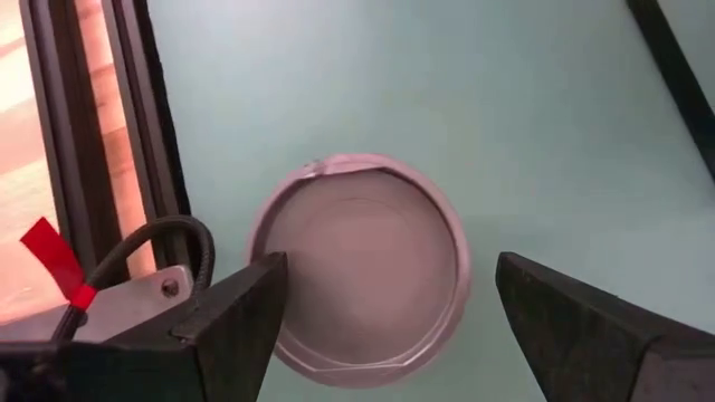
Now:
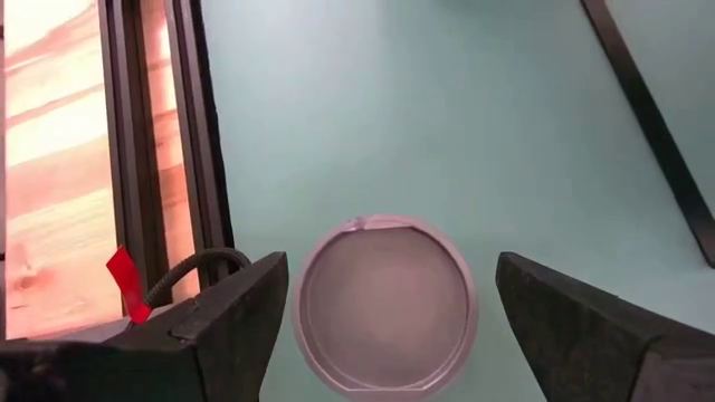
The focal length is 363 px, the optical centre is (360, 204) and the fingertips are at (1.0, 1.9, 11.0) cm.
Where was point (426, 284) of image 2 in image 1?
[407, 241]
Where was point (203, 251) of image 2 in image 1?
[156, 221]
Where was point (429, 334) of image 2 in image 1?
[410, 299]
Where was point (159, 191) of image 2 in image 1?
[104, 158]
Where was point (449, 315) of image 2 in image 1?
[436, 280]
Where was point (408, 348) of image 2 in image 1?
[386, 318]
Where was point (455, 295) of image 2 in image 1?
[441, 249]
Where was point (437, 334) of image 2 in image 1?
[421, 302]
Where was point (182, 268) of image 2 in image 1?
[132, 241]
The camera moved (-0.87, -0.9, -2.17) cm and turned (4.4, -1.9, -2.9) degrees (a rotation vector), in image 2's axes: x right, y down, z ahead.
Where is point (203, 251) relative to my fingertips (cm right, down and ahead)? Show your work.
Match in image 1: (156, 221)
Lens distortion: small
Without the rotation = (156, 221) rotated by (-4.4, 1.9, 2.9) degrees = (169, 239)
Shift in x = 169 − 203 = -34 px
Pixels from centre = 169 − 360 = -191 px
Depth = (focal length × move right − pixels from centre × move ahead) ÷ shift = (363 × (-0.87) − (-191) × (-2.17)) ÷ (-34) = (-315.81 − 414.47) ÷ (-34) = -730.28 ÷ (-34) = 21.5 cm
Right of the camera = (x − centre x) × depth ÷ focal length = (203 − 360) × 21.5 ÷ 363 = -9.3 cm
Down from the camera = (y − centre y) × depth ÷ focal length = (251 − 204) × 21.5 ÷ 363 = 2.8 cm
Offset = (right, down, depth) − fingertips = (-9.3, 2.8, 21.5) − (1.0, 1.9, 11.0) = (-10.3, 0.9, 10.5) cm
Between the fingers? no
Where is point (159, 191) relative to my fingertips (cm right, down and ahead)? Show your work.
Match in image 1: (104, 158)
Lens distortion: small
Without the rotation = (104, 158) rotated by (-4.4, 1.9, 2.9) degrees = (125, 175)
Shift in x = 125 − 159 = -34 px
Pixels from centre = 125 − 360 = -235 px
Depth = (focal length × move right − pixels from centre × move ahead) ÷ shift = (363 × (-0.87) − (-235) × (-2.17)) ÷ (-34) = (-315.81 − 509.95) ÷ (-34) = -825.76 ÷ (-34) = 24.3 cm
Right of the camera = (x − centre x) × depth ÷ focal length = (159 − 360) × 24.3 ÷ 363 = -13.5 cm
Down from the camera = (y − centre y) × depth ÷ focal length = (191 − 204) × 24.3 ÷ 363 = -0.9 cm
Offset = (right, down, depth) − fingertips = (-13.5, -0.9, 24.3) − (1.0, 1.9, 11.0) = (-14.5, -2.8, 13.3) cm
Between the fingers? no
